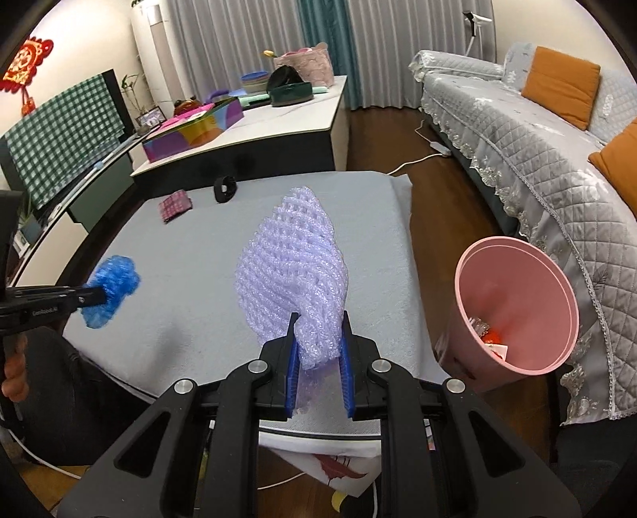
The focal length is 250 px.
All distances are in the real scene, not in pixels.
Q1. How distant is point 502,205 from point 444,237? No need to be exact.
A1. 235 mm.

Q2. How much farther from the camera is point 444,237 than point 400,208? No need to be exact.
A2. 343 mm.

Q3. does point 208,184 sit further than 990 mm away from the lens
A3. No.

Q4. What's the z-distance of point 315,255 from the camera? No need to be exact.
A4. 130 mm.

